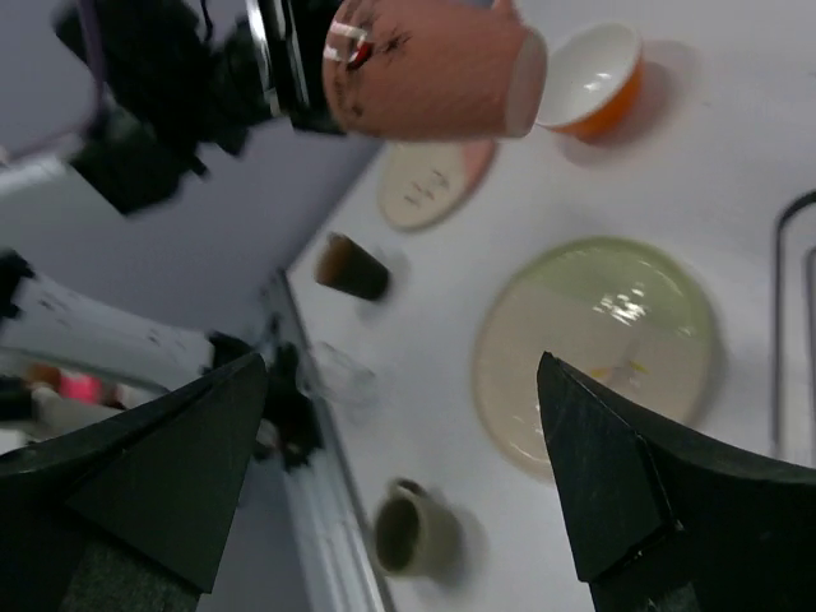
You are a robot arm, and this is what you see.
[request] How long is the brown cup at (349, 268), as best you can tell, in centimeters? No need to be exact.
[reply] roughly 9 cm
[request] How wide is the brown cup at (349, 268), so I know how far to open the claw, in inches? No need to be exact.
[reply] roughly 2 in
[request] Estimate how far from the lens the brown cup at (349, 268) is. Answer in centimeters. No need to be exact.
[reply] roughly 60 cm
